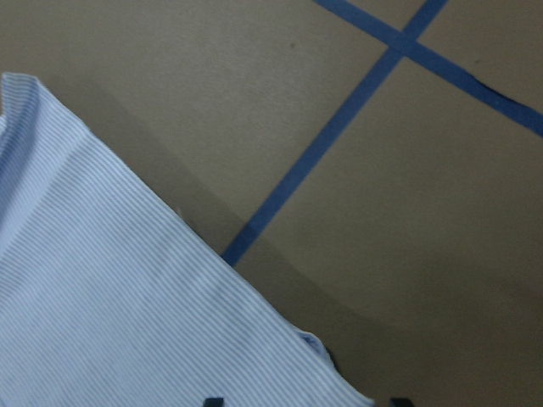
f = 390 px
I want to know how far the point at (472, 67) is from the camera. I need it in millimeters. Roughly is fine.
205

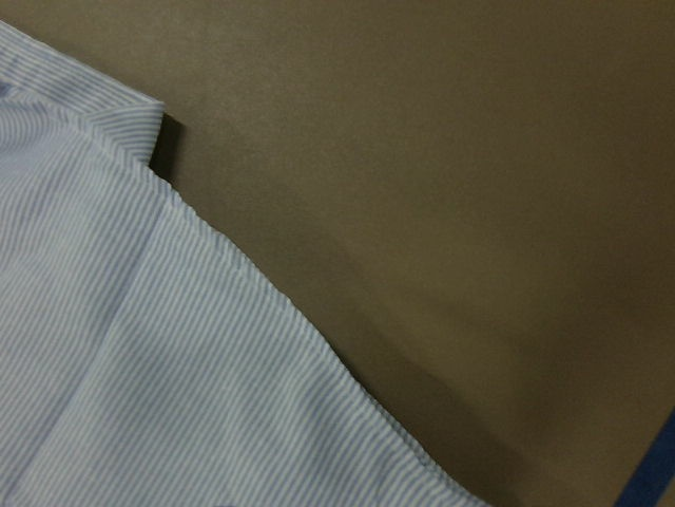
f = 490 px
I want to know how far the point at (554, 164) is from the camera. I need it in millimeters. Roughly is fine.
174

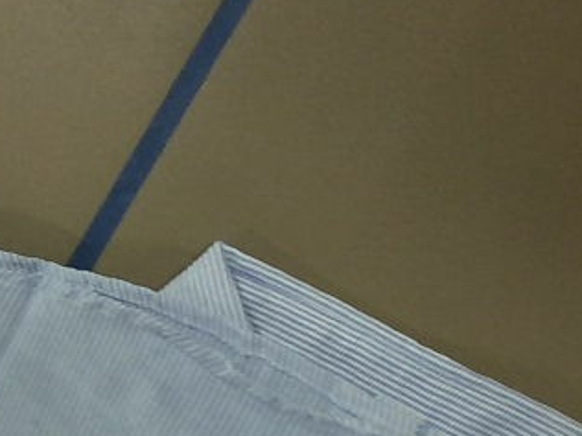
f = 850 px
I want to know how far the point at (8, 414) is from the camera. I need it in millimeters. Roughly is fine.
307

